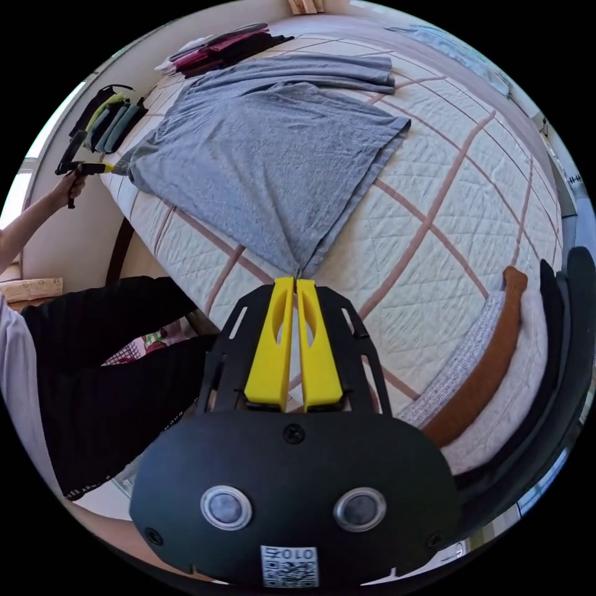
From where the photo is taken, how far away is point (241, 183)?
0.645ft

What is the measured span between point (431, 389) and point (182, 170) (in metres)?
0.54

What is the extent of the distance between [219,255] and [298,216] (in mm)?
123

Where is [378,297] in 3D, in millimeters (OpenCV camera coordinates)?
(97, -7, 196)

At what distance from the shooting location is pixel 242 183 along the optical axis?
0.20 metres

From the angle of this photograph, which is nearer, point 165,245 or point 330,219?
point 330,219

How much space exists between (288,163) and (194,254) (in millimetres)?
193

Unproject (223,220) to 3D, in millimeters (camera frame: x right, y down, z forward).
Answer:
(-105, -116, 213)

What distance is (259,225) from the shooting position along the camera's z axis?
0.660ft

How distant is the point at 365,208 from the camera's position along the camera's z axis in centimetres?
18.6

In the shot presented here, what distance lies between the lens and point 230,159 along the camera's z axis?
194 millimetres

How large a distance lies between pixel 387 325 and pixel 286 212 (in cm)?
18.8

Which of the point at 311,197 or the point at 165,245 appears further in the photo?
the point at 165,245

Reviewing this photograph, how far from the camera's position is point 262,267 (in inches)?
8.55

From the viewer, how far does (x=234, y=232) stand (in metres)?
0.21

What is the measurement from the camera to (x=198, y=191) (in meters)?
0.21

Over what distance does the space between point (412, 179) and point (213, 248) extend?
29.6cm

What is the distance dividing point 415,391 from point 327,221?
0.26 metres

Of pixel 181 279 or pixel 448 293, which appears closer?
pixel 448 293

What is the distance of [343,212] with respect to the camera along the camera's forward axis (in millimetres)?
189

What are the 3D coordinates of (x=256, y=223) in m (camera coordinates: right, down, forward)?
(-0.052, -0.100, 0.202)
